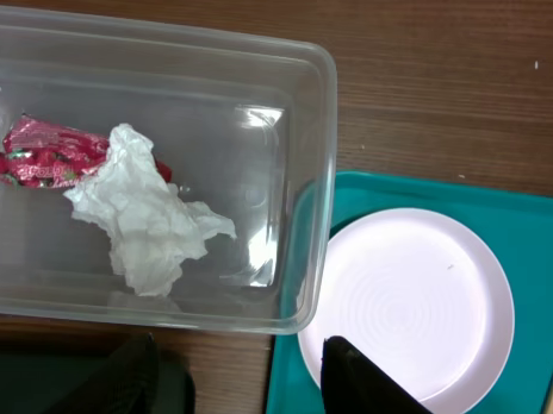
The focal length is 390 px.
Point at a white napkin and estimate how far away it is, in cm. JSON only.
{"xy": [145, 214], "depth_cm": 29.3}
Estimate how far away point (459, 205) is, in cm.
34.9
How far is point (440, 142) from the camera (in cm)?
35.1
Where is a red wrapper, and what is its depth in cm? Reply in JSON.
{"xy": [38, 161], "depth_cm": 28.8}
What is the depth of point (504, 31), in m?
0.357
